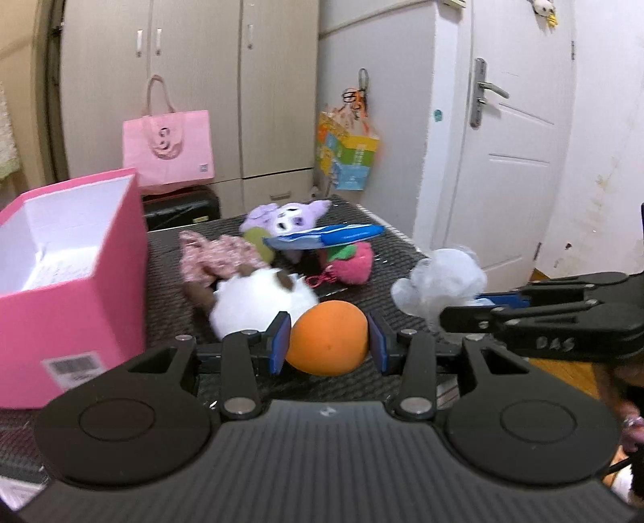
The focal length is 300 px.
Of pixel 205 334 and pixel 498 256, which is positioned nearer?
pixel 205 334

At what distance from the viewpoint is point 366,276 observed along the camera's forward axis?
31.3 cm

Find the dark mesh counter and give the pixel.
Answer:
(169, 257)

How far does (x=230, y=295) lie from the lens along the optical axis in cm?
20.9

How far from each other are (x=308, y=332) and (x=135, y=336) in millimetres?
158

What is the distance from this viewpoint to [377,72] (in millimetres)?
854

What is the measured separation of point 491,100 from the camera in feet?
2.507

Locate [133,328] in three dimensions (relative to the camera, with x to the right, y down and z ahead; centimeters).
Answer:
(-15.3, 6.4, 19.8)

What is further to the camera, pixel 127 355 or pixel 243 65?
pixel 243 65

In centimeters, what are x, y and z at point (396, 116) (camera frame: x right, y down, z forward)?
(21.2, -39.9, 82.9)

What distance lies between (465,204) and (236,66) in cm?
96.3

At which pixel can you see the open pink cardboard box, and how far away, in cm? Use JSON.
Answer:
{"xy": [71, 289], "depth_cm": 12.0}

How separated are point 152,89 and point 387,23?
2.695 ft

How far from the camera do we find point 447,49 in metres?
0.636

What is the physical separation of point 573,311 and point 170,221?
0.980 meters

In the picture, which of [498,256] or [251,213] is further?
[498,256]

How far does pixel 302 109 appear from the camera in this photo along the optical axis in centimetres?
118.6

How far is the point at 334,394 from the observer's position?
0.200 m

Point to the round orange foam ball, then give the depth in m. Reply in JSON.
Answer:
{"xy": [328, 338], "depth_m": 0.133}

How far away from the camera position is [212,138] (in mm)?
1035
